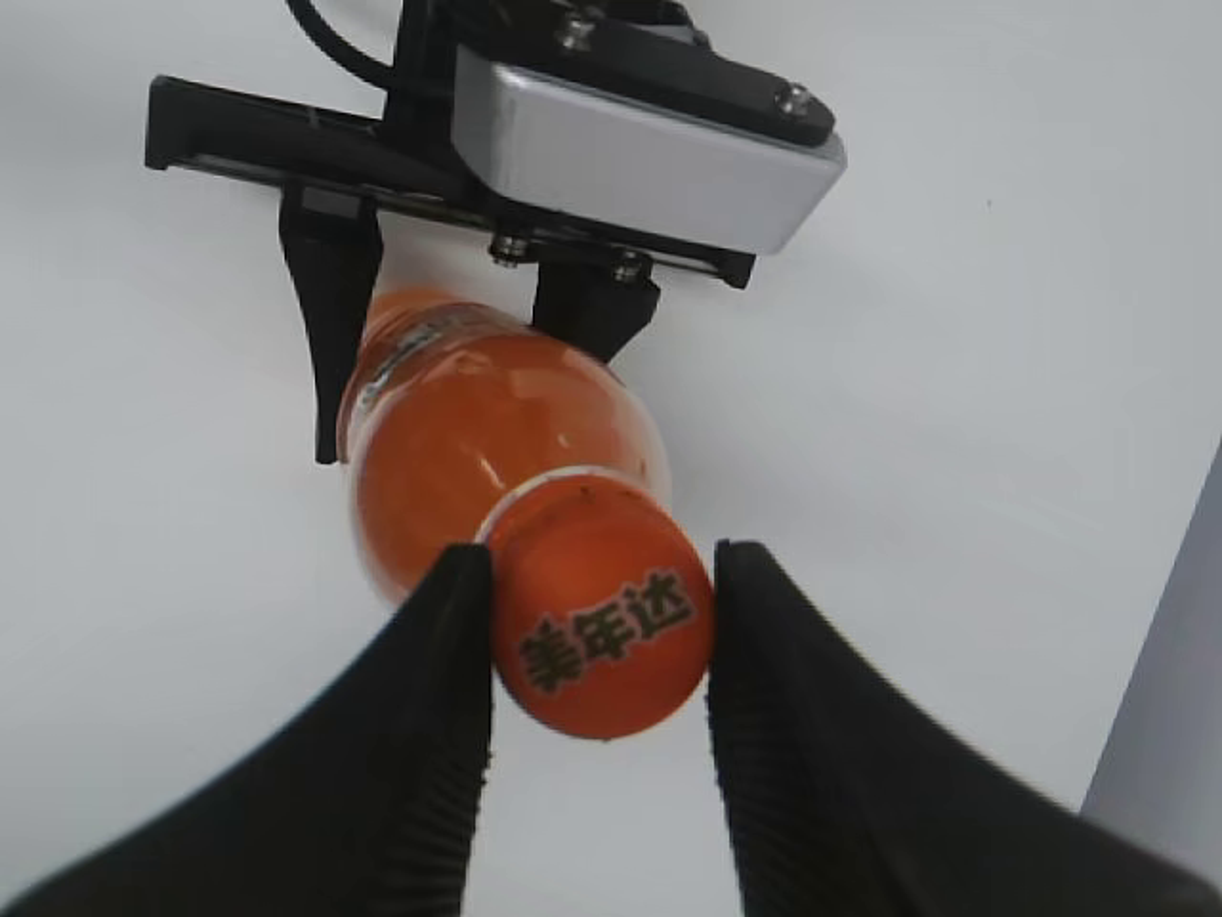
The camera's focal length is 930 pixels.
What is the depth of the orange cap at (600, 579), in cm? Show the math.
Actual size ≈ 3.4 cm
Edges: (595, 475), (608, 738)
Apparent size = √((608 − 595)² + (738 − 475)²) = 263 px
Distance from the camera = focal length × actual size ÷ apparent size = 930 × 3.4 ÷ 263 = 12.0 cm
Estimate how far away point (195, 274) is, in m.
0.318
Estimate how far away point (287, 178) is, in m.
0.233
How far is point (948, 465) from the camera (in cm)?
41.5
